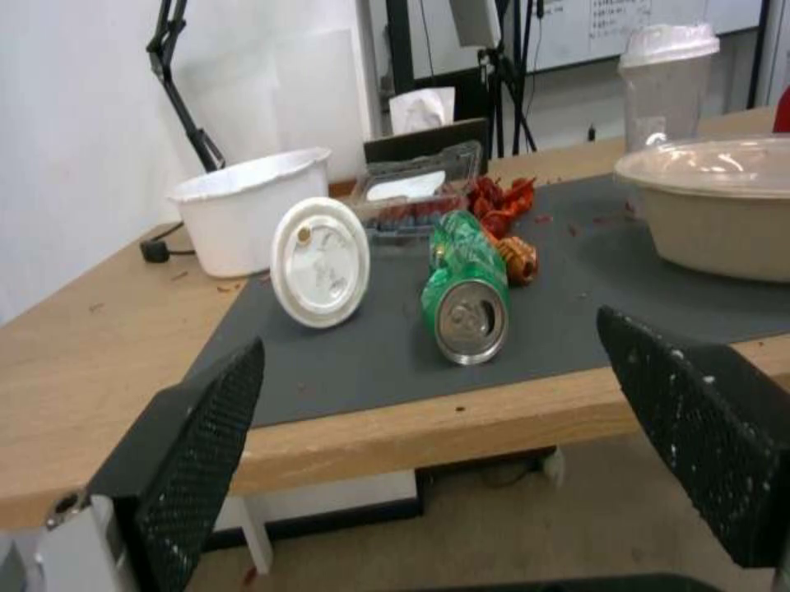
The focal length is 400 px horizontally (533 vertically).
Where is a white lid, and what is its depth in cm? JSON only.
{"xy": [319, 245], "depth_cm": 36.0}
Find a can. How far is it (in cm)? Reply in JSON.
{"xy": [465, 301], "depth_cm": 28.6}
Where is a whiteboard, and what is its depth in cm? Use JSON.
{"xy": [583, 31], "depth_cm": 233.5}
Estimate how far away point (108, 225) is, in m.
0.89
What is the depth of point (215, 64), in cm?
79.7
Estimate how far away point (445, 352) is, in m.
0.30
